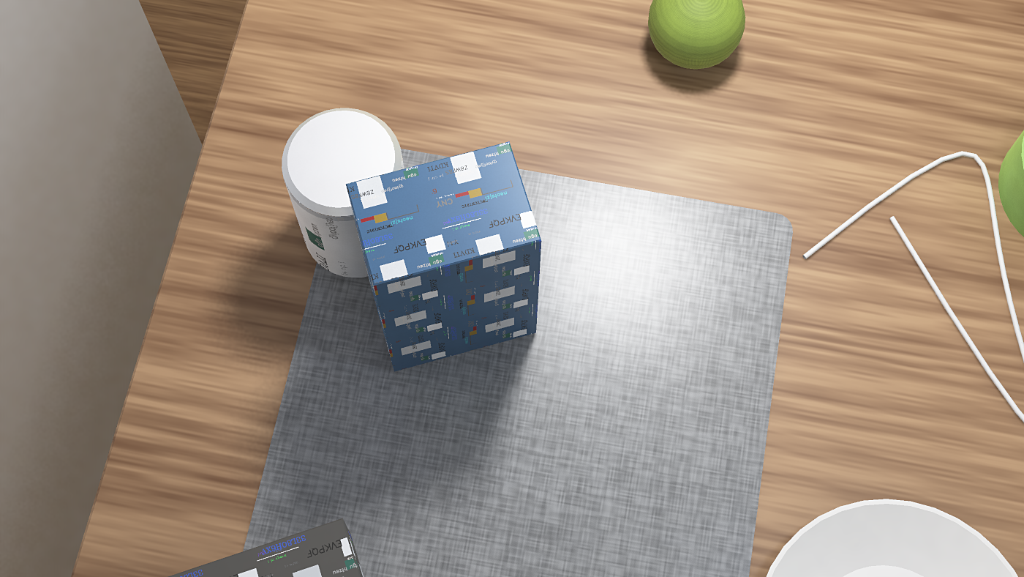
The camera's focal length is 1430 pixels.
Tell me how far into the scene the surface at (410, 327) sits, measured from the camera. (Unit: meters)
0.873
Where along the depth axis is the can seen at (324, 177), counting from the camera, in meters?
0.871
Could you estimate how far the box seen at (450, 254) is from the camera, in meters?
0.801
